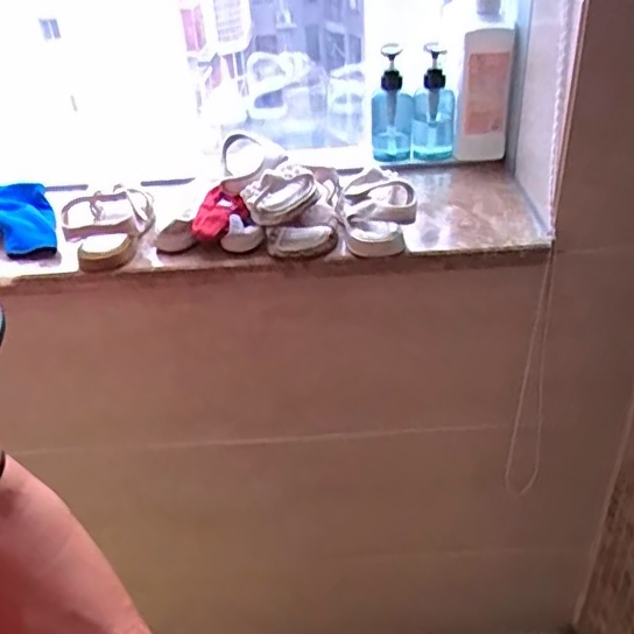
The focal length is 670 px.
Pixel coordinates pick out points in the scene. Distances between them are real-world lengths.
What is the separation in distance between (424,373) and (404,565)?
0.441 meters

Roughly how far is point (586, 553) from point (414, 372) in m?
0.445

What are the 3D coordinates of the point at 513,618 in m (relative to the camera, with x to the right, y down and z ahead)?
(0.352, 0.540, 1.201)

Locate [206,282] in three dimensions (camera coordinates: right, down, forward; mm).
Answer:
(-125, -39, 761)

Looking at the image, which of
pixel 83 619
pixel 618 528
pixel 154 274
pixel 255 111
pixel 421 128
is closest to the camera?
pixel 83 619

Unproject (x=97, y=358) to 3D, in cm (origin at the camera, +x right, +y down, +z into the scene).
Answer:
(-28.7, 5.4, 87.6)

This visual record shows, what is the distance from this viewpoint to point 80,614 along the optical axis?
14.38 inches

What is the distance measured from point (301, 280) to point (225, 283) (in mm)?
88

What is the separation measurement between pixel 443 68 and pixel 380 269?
256mm

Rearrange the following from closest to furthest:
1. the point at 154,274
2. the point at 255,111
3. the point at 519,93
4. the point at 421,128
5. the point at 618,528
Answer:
the point at 519,93, the point at 154,274, the point at 421,128, the point at 618,528, the point at 255,111

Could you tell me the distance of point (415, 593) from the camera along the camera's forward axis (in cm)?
121.4

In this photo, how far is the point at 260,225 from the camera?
2.489 feet

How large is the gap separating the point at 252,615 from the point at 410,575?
0.288 metres

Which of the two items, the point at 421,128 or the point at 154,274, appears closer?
the point at 154,274

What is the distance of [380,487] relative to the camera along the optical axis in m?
1.070

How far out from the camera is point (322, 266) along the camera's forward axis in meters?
0.773

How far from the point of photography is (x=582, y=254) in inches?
29.04

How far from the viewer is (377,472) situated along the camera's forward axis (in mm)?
1048

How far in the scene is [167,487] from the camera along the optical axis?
98.9 centimetres

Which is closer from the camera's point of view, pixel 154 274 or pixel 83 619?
pixel 83 619

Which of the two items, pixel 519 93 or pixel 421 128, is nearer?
pixel 519 93

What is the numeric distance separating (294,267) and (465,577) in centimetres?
75.4

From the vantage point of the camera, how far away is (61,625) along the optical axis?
0.361 metres
